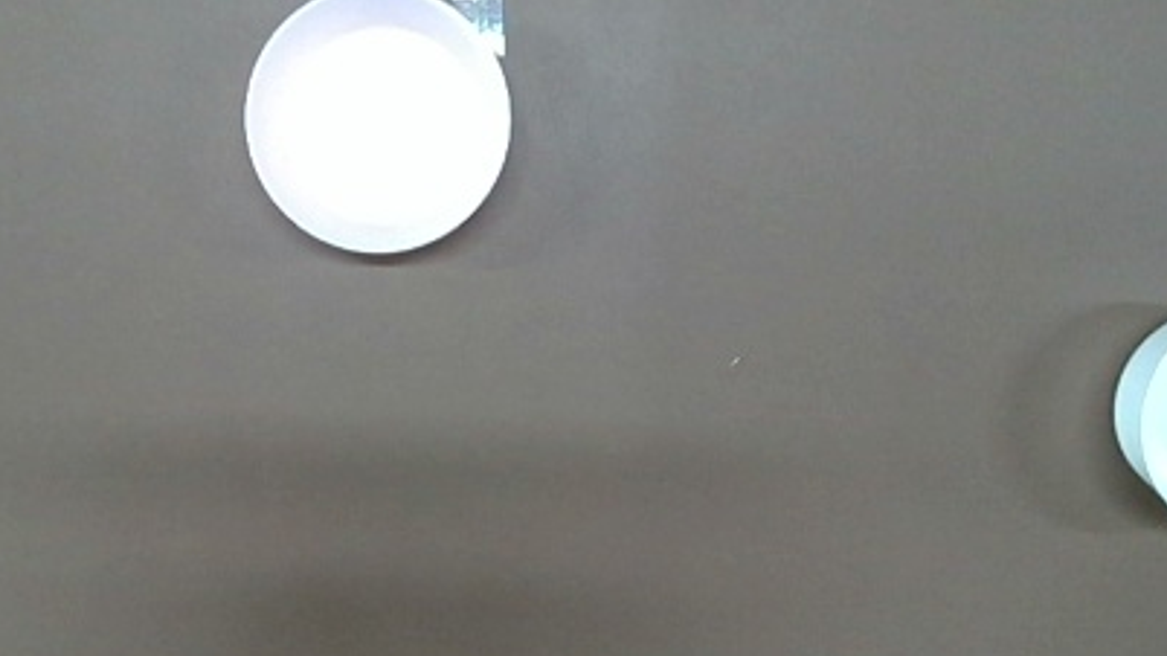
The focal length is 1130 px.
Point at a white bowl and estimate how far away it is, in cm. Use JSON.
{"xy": [381, 108], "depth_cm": 53.9}
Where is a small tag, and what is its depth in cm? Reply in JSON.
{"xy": [483, 7], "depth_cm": 53.3}
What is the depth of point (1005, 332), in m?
0.56
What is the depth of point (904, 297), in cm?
55.4
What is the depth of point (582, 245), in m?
0.55
